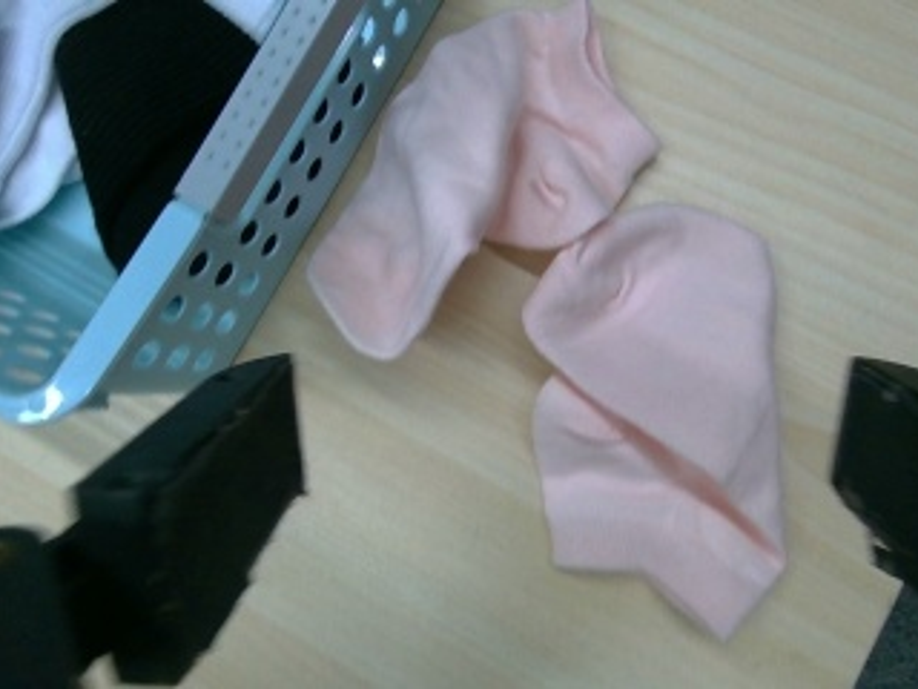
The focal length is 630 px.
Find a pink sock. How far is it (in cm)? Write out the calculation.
Position in the image: (517, 147)
Edges: (308, 271), (608, 73)
Span in pixels = sqrt((608 - 308)^2 + (271 - 73)^2) = 359 px
Actual span: about 13.3 cm
Depth = focal length * actual span / span in pixels = 630 * 13.3 / 359 = 23.3 cm
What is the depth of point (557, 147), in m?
0.230
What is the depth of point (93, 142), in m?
0.215
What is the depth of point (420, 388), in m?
0.225
